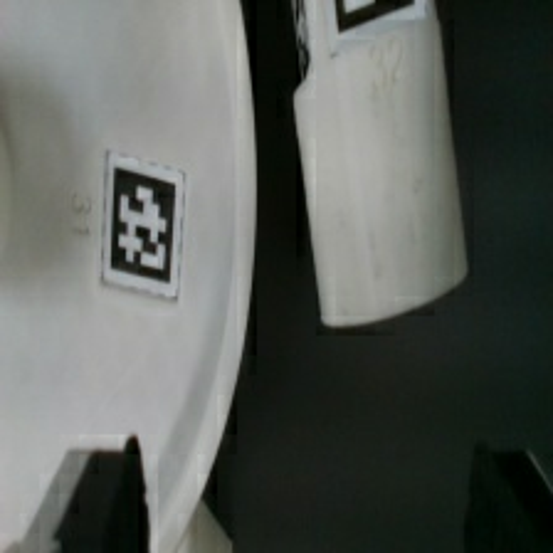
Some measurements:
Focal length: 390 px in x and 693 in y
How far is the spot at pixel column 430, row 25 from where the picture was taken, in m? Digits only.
0.097
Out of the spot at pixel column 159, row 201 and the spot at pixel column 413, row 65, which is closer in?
spot at pixel column 413, row 65
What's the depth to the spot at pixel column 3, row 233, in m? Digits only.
0.128
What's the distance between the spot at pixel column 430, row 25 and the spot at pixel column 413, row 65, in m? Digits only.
0.008
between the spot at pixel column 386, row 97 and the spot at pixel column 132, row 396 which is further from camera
spot at pixel column 132, row 396
